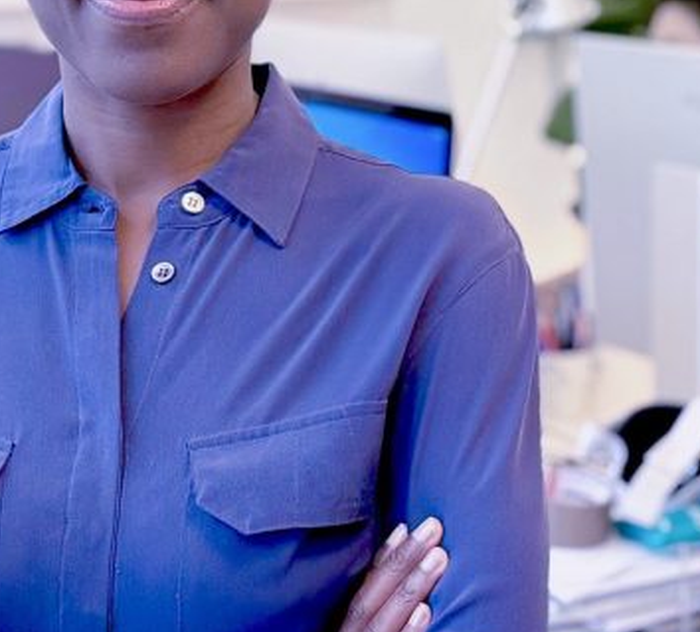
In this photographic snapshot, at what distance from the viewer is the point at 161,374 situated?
119cm

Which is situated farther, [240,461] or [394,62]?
[394,62]

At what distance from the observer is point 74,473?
1168mm

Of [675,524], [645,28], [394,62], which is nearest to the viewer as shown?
[675,524]

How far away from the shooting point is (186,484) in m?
1.16

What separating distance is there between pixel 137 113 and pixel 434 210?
0.19 metres

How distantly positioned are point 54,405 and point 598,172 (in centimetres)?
176

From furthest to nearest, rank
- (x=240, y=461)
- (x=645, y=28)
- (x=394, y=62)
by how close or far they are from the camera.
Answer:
(x=645, y=28), (x=394, y=62), (x=240, y=461)

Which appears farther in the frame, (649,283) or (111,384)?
(649,283)

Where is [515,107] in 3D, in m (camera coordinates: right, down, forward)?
(0.44, -0.55, 5.32)

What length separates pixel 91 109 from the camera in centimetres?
125

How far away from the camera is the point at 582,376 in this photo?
301cm

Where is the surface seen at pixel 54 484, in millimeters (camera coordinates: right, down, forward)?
(-172, 98, 1172)

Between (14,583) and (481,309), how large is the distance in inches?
12.7

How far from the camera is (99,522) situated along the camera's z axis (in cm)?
116

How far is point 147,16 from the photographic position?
116cm

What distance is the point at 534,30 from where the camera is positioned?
2.96 meters

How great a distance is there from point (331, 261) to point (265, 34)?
5.44 feet

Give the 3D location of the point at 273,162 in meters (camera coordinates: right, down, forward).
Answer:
(-0.05, -0.09, 1.24)

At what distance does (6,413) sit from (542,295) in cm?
235

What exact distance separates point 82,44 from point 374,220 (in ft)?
0.69

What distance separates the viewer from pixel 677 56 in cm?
263

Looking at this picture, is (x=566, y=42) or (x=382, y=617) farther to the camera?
(x=566, y=42)
